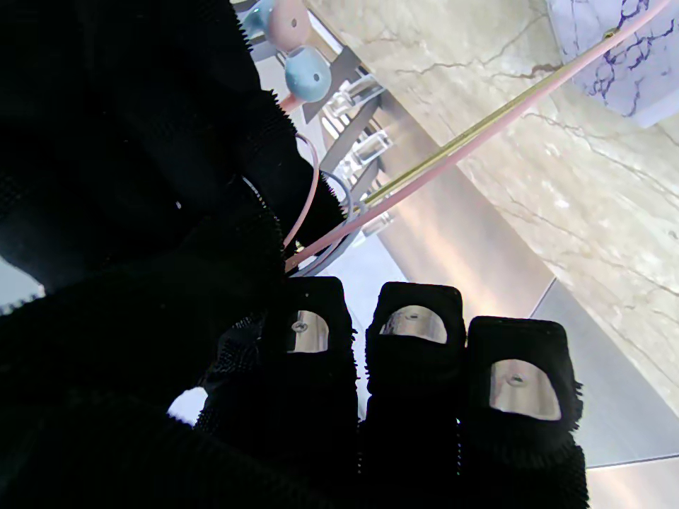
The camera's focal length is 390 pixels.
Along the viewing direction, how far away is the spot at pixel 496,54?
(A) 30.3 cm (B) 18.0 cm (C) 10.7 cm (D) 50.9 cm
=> A
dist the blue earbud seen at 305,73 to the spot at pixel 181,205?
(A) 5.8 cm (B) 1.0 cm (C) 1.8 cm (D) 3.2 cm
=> A
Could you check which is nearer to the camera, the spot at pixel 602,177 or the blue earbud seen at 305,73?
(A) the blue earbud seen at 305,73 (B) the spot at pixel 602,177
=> A
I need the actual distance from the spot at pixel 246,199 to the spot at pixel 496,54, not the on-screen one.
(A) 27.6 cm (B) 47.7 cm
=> A
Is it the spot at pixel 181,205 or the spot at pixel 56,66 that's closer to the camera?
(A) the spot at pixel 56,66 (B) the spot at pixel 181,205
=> A
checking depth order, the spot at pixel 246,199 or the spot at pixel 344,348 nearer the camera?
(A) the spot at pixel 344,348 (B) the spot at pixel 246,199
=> A
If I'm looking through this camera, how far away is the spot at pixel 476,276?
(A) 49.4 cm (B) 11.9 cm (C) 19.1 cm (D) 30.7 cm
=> A
